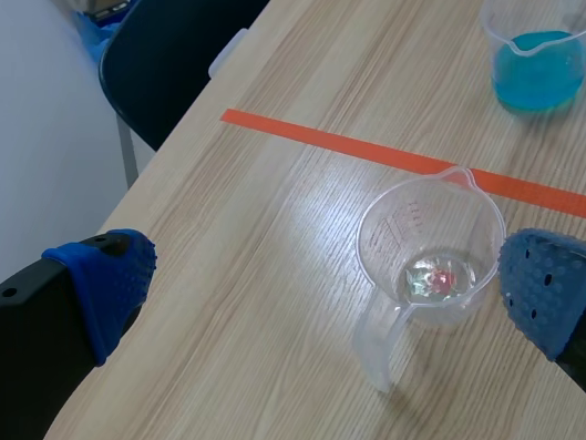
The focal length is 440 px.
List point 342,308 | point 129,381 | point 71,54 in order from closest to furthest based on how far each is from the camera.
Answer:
point 342,308 < point 129,381 < point 71,54

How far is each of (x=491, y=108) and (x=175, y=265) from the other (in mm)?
351

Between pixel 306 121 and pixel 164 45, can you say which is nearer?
pixel 306 121

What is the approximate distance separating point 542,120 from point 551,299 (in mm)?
357

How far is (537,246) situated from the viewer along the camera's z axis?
9.2 cm

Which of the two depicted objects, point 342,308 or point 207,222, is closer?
point 342,308

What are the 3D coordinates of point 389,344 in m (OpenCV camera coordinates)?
(0.065, 0.083, 0.290)

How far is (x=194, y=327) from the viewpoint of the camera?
413mm

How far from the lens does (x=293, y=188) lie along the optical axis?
452 millimetres

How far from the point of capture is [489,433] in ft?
0.939

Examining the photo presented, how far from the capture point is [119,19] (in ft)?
6.460

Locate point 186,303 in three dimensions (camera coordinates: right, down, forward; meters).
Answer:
(-0.105, 0.083, 0.430)

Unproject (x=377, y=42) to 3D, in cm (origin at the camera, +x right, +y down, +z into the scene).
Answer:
(9.9, -20.8, 51.3)

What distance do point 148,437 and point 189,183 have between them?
272mm

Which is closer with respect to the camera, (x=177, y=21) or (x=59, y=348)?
(x=59, y=348)

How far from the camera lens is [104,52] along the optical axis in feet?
1.943

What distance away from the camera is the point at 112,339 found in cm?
9.8

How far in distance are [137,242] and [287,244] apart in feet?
1.054

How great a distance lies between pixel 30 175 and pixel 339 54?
87.8 cm

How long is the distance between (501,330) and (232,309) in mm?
229

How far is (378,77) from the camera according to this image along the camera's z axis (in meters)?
0.486

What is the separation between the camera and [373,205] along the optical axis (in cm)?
30.5

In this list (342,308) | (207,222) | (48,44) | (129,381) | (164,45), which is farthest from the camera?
(48,44)
